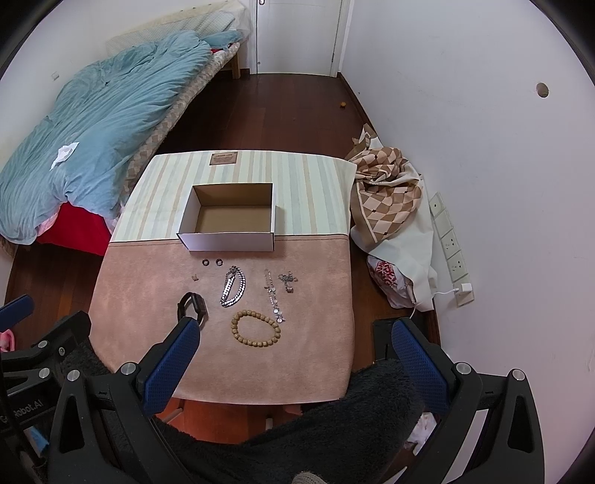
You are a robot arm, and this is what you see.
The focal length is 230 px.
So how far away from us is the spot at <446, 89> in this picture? 56.6cm
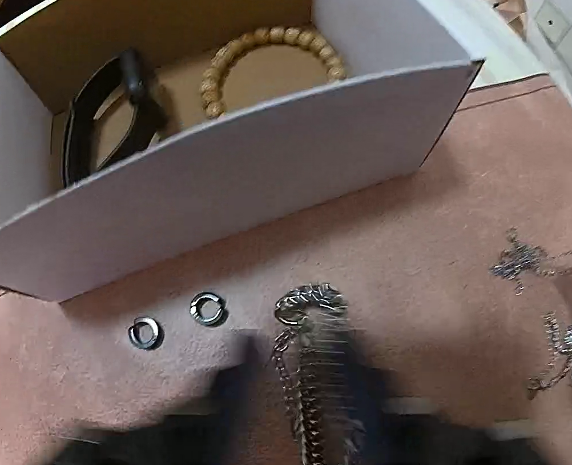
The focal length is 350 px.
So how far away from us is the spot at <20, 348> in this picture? 12.7cm
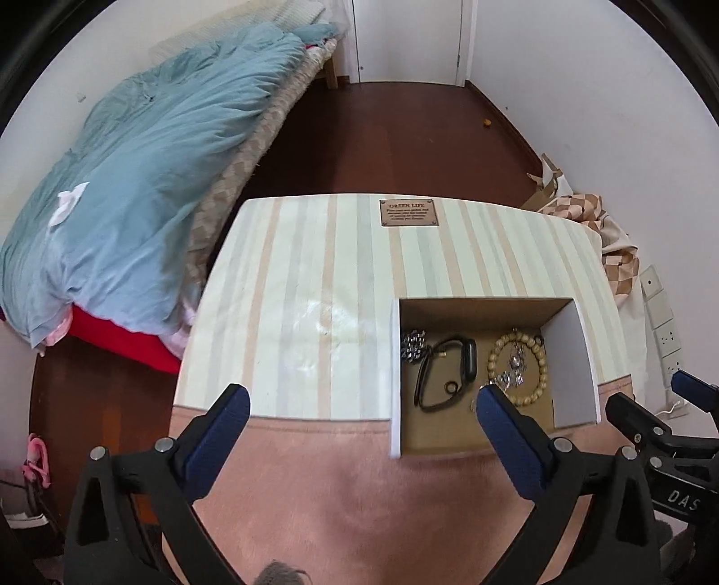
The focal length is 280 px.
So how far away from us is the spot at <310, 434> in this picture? 23.6cm
